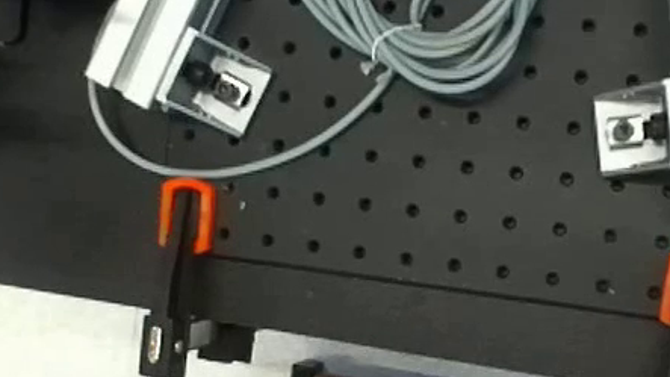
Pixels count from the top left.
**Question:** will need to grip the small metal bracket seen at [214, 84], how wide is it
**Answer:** 5.2 centimetres

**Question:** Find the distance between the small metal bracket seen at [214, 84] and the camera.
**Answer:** 61.4 centimetres

